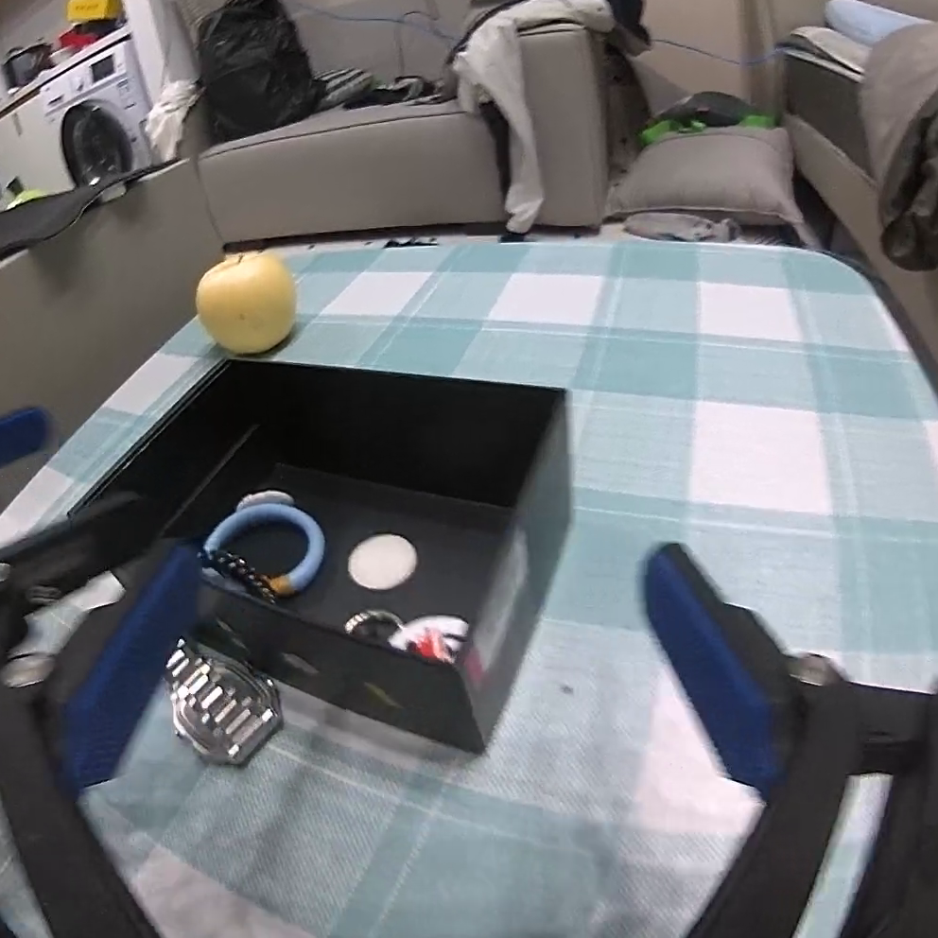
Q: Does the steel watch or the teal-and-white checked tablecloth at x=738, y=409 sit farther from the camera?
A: the teal-and-white checked tablecloth
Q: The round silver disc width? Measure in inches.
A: 1.2 in
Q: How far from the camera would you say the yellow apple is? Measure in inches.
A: 15.4 in
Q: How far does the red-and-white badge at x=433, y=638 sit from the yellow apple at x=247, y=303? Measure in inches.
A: 10.7 in
